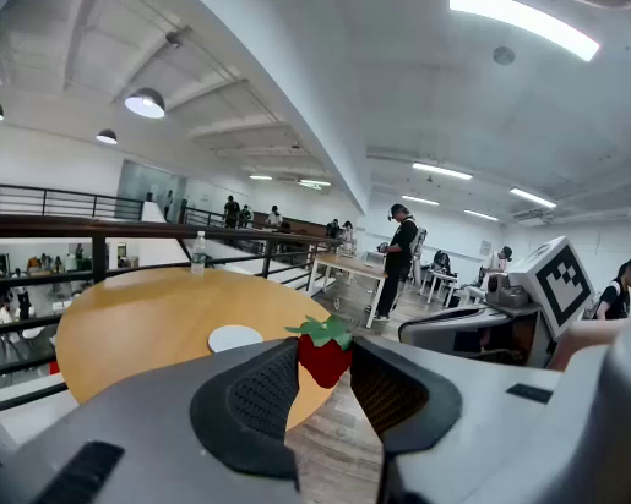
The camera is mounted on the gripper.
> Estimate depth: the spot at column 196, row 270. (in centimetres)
88.2 centimetres, roughly.
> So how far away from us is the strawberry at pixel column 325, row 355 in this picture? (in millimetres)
About 96 millimetres.
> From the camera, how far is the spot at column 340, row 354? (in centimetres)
The spot at column 340, row 354 sits about 9.5 centimetres away.
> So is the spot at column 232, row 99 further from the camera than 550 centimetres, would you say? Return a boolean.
False
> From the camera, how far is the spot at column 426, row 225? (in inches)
Depth: 229.1 inches.
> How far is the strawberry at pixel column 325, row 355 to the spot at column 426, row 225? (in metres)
About 6.993 metres apart.
